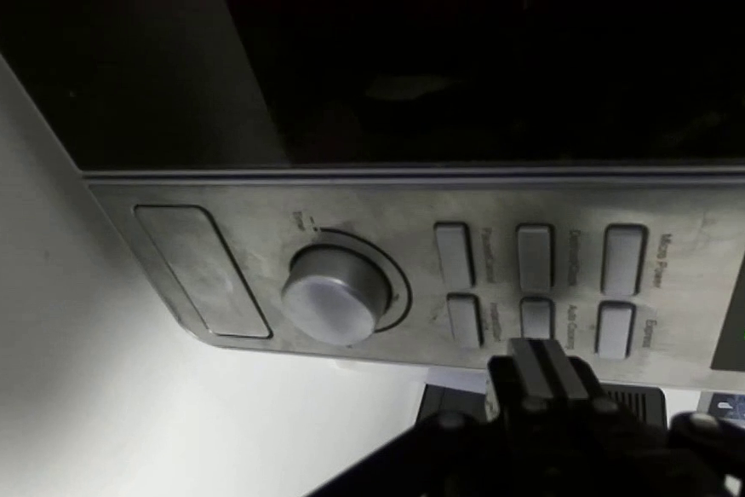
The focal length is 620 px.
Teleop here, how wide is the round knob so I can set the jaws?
About 0.028 m.
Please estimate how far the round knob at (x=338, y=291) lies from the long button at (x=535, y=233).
About 0.056 m, straight-line.
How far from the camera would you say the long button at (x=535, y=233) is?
Around 0.151 m.
